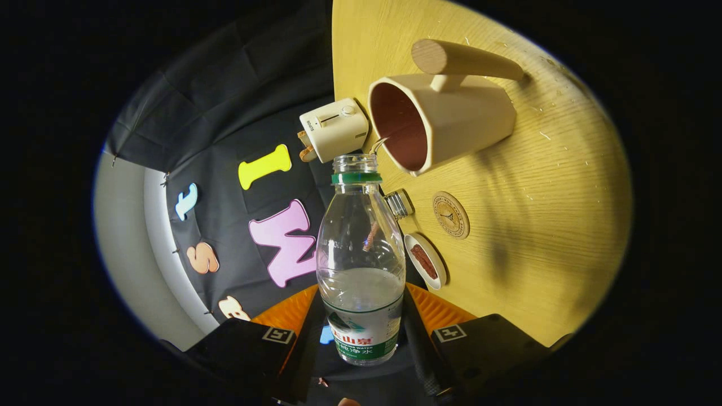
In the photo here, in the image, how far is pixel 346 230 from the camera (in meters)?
0.10

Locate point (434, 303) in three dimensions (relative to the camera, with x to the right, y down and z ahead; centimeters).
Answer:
(4.5, 7.1, 10.3)

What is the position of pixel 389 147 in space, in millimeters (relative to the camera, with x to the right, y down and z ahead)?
(18, -60, 144)

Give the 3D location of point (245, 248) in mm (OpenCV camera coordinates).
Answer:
(-558, 199, 699)

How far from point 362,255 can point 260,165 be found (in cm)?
85.5

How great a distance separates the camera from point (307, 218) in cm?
71.5

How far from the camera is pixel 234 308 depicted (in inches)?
26.30

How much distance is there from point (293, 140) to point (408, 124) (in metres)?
0.78

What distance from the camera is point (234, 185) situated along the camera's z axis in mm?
728

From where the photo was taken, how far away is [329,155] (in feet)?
1.63

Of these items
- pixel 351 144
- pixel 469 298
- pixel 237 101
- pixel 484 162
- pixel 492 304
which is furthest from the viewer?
pixel 237 101

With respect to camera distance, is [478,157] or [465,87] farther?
[478,157]

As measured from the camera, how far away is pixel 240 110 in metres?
0.66

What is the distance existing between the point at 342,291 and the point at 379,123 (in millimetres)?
145

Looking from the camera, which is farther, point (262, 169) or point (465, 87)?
point (262, 169)

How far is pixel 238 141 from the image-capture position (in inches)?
29.85

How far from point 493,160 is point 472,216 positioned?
11.0 centimetres

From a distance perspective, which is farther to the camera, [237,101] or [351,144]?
[237,101]

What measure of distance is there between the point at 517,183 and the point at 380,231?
0.480 feet

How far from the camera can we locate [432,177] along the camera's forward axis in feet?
0.98

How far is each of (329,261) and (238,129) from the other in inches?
44.16

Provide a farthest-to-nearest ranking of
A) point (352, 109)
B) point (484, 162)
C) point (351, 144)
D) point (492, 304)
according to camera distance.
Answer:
point (351, 144) > point (352, 109) > point (492, 304) > point (484, 162)

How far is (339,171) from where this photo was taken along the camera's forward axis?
0.354 feet
